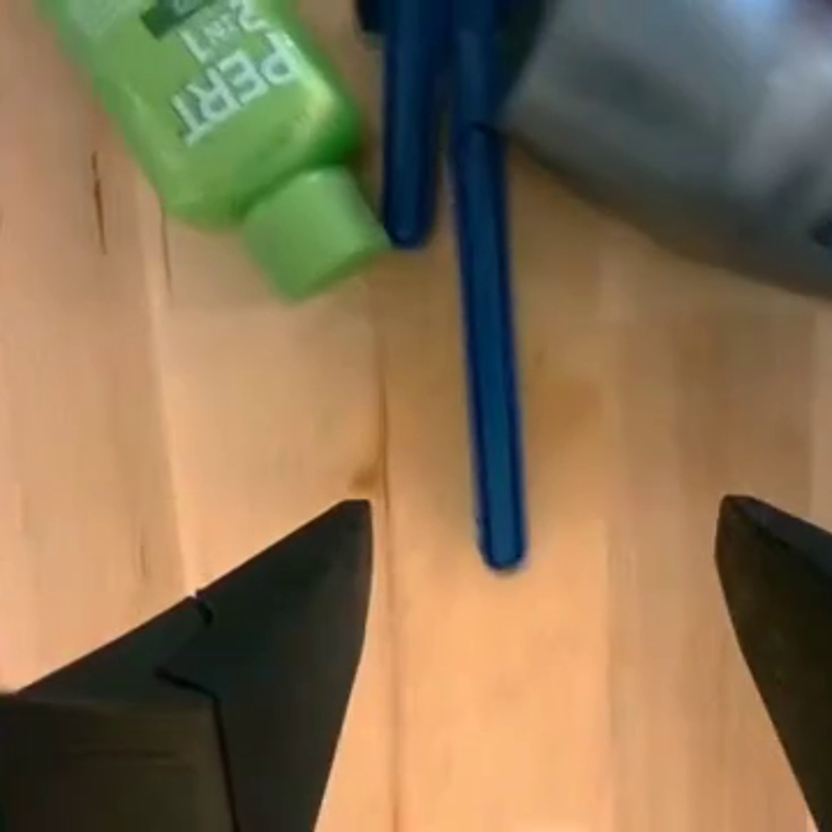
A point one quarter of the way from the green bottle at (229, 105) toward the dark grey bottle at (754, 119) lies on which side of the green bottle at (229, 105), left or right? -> right
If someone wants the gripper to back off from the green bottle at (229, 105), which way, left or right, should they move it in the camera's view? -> right
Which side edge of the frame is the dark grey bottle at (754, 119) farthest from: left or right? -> left
